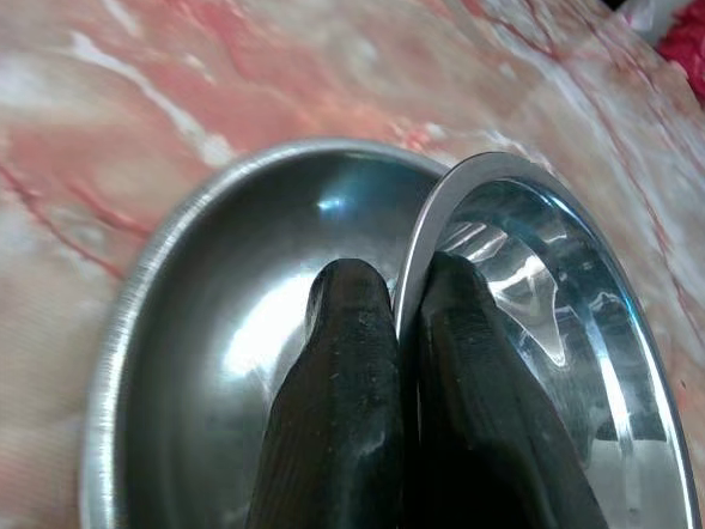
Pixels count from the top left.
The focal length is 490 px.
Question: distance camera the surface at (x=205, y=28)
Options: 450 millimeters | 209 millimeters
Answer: 209 millimeters

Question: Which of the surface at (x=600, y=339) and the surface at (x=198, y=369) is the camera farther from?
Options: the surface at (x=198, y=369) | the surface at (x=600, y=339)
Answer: the surface at (x=600, y=339)

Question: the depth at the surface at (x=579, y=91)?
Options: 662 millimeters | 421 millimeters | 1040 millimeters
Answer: 421 millimeters

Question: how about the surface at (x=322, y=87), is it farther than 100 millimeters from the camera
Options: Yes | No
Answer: Yes

